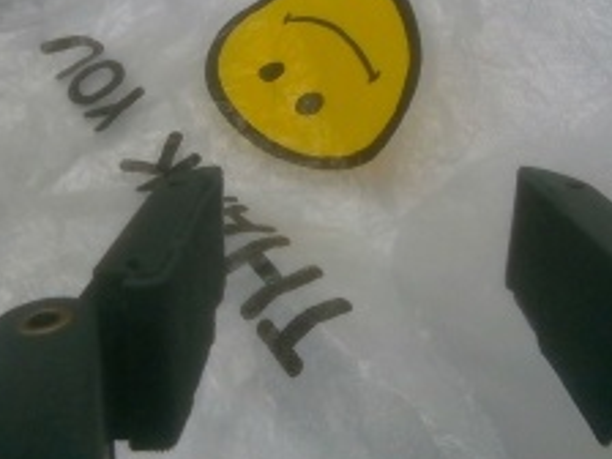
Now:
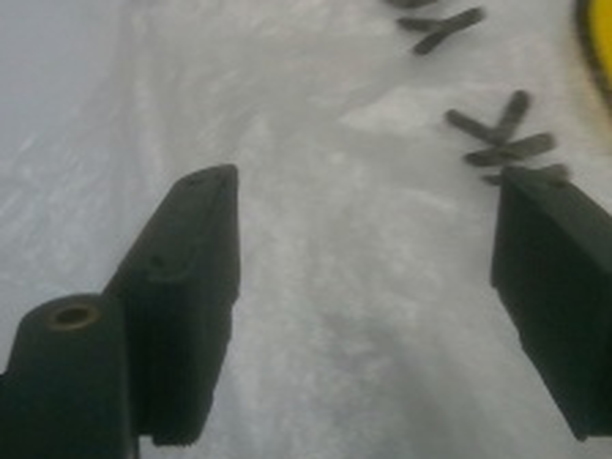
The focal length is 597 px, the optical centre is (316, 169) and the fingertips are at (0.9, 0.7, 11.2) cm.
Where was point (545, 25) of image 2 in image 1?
[187, 85]
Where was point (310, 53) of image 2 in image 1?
[16, 154]
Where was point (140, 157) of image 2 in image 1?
out of view
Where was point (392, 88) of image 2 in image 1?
[79, 159]
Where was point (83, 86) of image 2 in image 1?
out of view
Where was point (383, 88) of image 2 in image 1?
[73, 161]
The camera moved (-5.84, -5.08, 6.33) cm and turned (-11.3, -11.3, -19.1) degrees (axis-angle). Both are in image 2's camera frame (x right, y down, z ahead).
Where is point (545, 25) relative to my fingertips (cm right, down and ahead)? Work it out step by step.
Match in image 1: (187, 85)
Lens distortion: small
Without the rotation = (187, 85) rotated by (11.3, 11.3, 19.1) degrees = (357, -56)
Parallax in x = 357 - 545 = -188 px
Pixels from centre = 357 - 316 = 41 px
Depth = (focal length * move right - pixels from centre * move ahead) / parallax = (597 * (-5.84) - 41 * 6.33) / (-188) = (-3486.48 - 259.53) / (-188) = -3746.01 / (-188) = 19.9 cm
Right of the camera = (x - centre x) * depth / focal length = (545 - 316) * 19.9 / 597 = 7.6 cm
Down from the camera = (y - centre y) * depth / focal length = (25 - 169) * 19.9 / 597 = -4.8 cm
Offset = (right, down, depth) - fingertips = (7.6, -4.8, 19.9) - (0.9, 0.7, 11.2) = (6.7, -5.5, 8.7) cm
Between the fingers? no
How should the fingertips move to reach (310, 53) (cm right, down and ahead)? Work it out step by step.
Match in image 1: (16, 154)
Lens distortion: small
Without the rotation = (16, 154) rotated by (11.3, 11.3, 19.1) degrees = (181, -35)
Parallax in x = 181 - 310 = -129 px
Pixels from centre = 181 - 316 = -135 px
Depth = (focal length * move right - pixels from centre * move ahead) / parallax = (597 * (-5.84) - (-135) * 6.33) / (-129) = (-3486.48 - (-854.55)) / (-129) = -2631.93 / (-129) = 20.4 cm
Right of the camera = (x - centre x) * depth / focal length = (310 - 316) * 20.4 / 597 = -0.2 cm
Down from the camera = (y - centre y) * depth / focal length = (53 - 169) * 20.4 / 597 = -4.0 cm
Offset = (right, down, depth) - fingertips = (-0.2, -4.0, 20.4) - (0.9, 0.7, 11.2) = (-1.1, -4.7, 9.2) cm
Between the fingers? no
